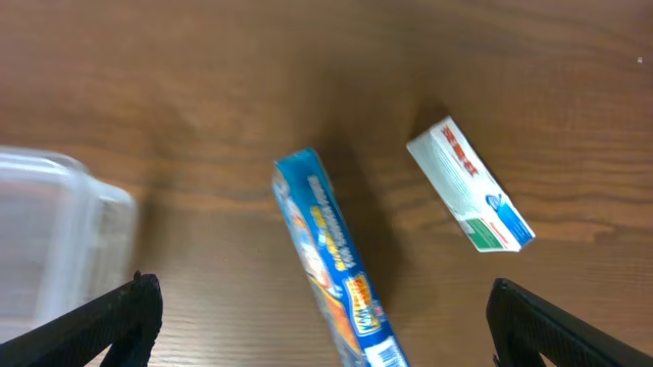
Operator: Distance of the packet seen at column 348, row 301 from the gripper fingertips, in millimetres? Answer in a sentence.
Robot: It's 101 mm.
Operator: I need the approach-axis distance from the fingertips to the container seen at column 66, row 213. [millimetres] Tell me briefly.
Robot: About 166 mm, forward only.
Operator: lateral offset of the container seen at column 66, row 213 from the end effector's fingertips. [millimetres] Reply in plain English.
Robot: Roughly 217 mm to the left for the container seen at column 66, row 213.
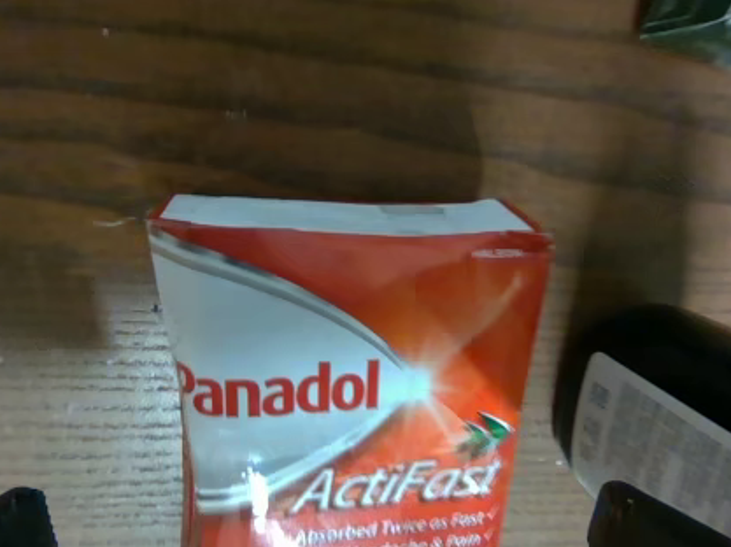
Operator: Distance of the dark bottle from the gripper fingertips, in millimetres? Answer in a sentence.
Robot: It's 76 mm.
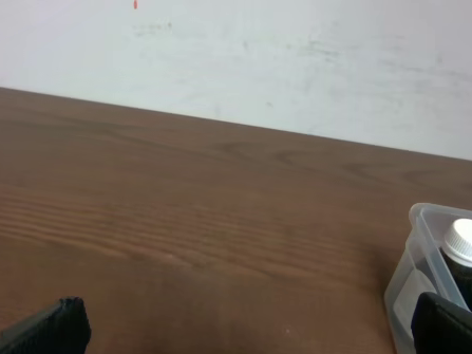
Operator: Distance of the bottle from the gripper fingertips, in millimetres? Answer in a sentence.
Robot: It's 204 mm.
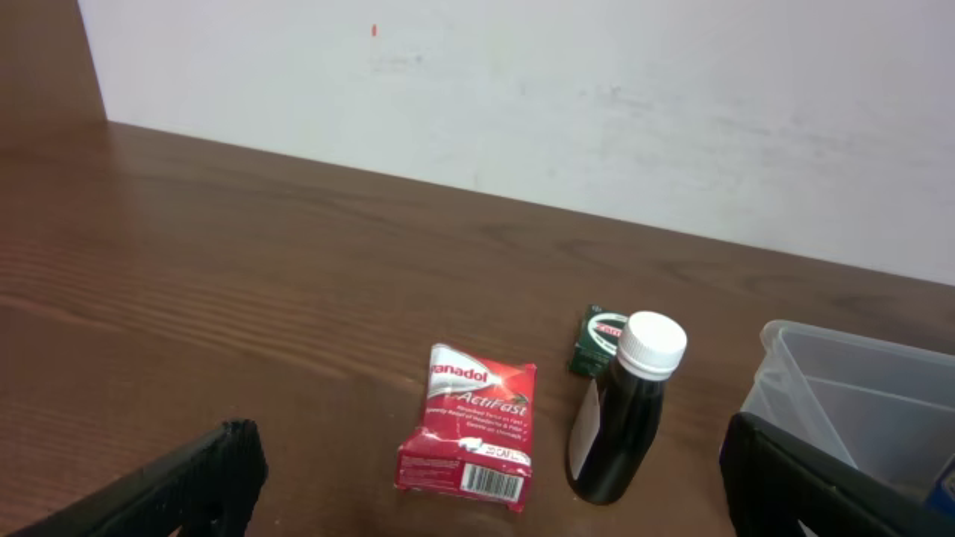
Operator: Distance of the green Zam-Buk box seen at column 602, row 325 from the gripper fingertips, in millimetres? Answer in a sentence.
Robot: It's 294 mm.
